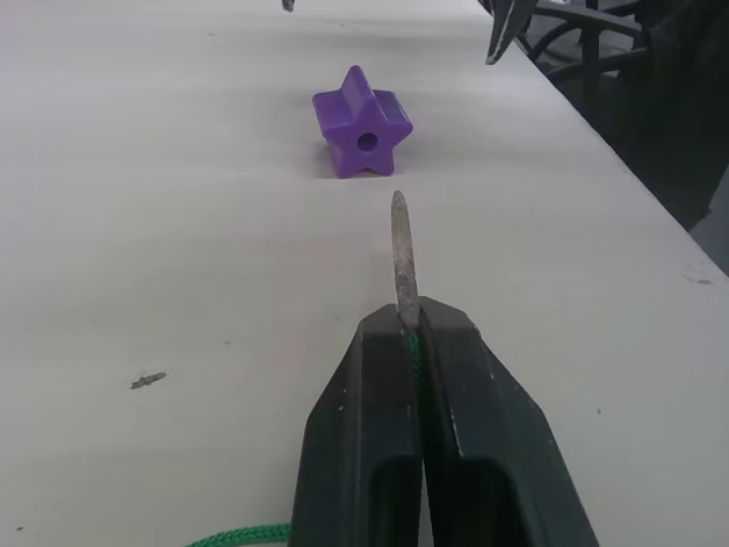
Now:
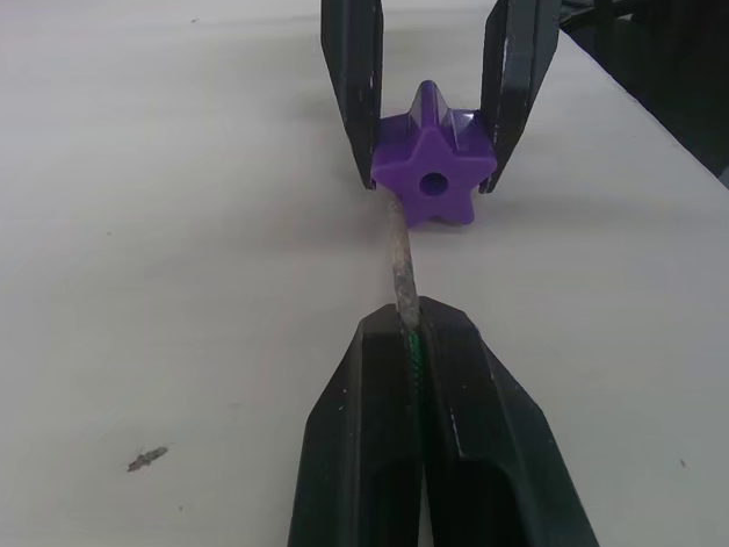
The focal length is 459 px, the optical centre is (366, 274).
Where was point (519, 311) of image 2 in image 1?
[478, 299]
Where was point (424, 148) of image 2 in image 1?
moved
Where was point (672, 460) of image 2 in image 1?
[594, 423]
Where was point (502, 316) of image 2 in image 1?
[462, 302]
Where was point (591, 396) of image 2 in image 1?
[532, 370]
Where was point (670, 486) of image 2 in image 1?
[590, 442]
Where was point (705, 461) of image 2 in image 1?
[621, 426]
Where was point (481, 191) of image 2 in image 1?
moved
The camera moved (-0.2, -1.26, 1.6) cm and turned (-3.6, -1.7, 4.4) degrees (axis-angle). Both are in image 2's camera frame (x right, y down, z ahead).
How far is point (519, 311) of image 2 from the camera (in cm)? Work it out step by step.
In image 1: (478, 299)
Lens distortion: small
With the camera's turn undone = (478, 299) rotated by (3.6, 1.7, -4.4) degrees = (493, 261)
Disparity in y = 261 − 311 = -50 px
Pixels from centre = 261 − 274 = -13 px
Depth = (focal length × move down − pixels from centre × move ahead) / disparity = (459 × (-1.26) − (-13) × 1.6) / (-50) = (-578.34 − (-20.8)) / (-50) = -557.54 / (-50) = 11.2 cm
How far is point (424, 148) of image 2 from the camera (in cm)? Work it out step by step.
In image 1: it moved, so can't triangulate
Depth ≈ 11.3 cm
